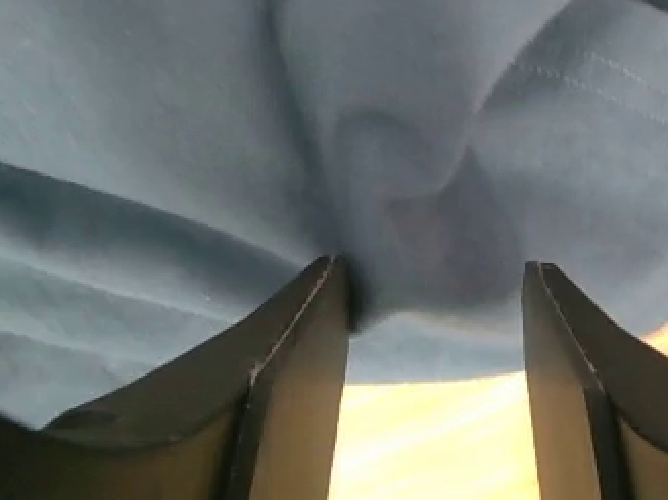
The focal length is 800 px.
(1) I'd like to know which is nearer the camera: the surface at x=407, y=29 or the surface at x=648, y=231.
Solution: The surface at x=407, y=29, by the look of it.
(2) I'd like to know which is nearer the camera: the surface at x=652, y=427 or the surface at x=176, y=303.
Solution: The surface at x=652, y=427, by the look of it.
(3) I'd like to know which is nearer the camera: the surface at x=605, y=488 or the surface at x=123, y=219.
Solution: The surface at x=605, y=488, by the look of it.
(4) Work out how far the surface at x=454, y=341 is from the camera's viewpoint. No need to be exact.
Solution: Maybe 17 cm.
